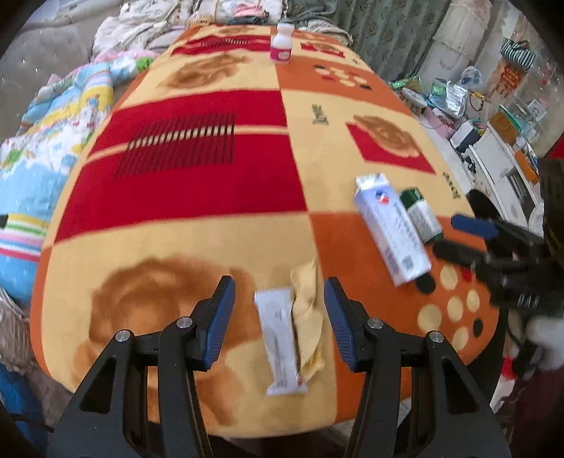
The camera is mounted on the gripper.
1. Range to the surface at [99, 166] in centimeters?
21.0
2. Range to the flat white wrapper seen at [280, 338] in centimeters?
14.5
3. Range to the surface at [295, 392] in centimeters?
13.9
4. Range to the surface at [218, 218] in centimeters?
20.1
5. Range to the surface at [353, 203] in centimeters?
23.3
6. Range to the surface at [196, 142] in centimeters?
24.4
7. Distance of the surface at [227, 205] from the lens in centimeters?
20.9
